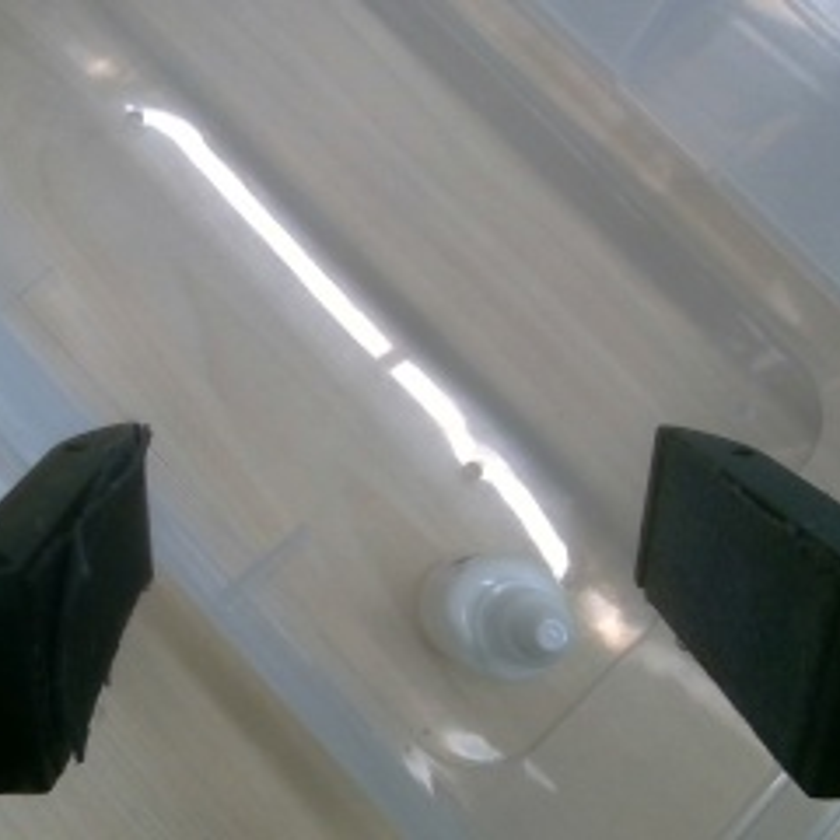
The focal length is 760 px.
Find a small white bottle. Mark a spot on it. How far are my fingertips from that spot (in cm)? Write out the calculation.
Where the fingertips would meet: pixel (383, 478), depth ≈ 11.2 cm
Small white bottle: pixel (491, 603), depth ≈ 16.9 cm
Ahead = object depth - fingertip depth = 16.9 - 11.2 = 5.7 cm
Right of the fingertips ≈ 2.9 cm
Down from the fingertips ≈ 3.2 cm
Total distance = sqrt(ahead^2 + right^2 + down^2) = sqrt(5.7^2 + 2.9^2 + 3.2^2) = 7.2 cm
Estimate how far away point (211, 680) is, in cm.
22.9
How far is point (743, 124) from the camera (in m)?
0.264
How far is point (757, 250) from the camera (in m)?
0.258
